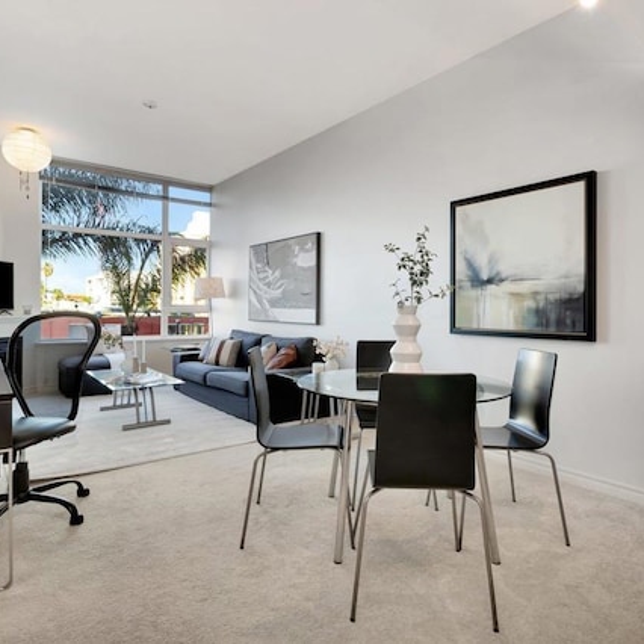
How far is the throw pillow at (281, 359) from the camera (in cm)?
471.5
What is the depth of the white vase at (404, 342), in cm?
237.5
